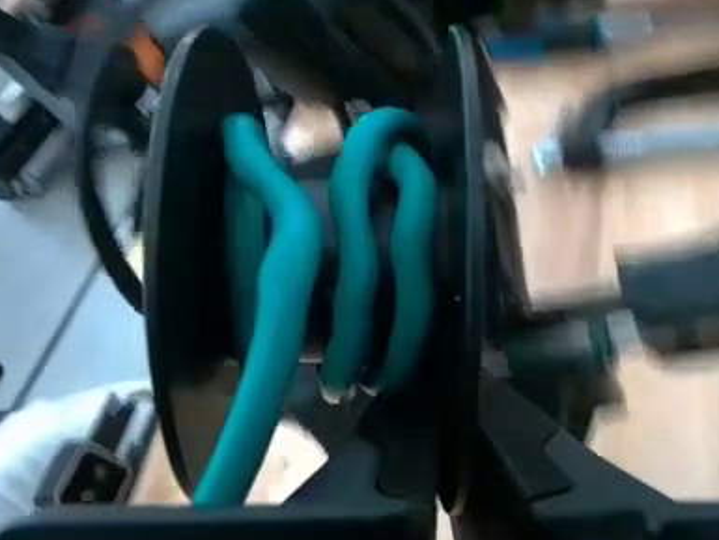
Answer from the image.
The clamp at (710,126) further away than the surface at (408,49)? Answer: Yes
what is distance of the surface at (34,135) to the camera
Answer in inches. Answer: Looks like 144.6 in.
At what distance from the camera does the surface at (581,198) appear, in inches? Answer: The depth is 14.6 in.
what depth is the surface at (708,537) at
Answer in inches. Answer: Estimated at 1.3 in.
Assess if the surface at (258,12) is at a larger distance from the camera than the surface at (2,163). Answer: No
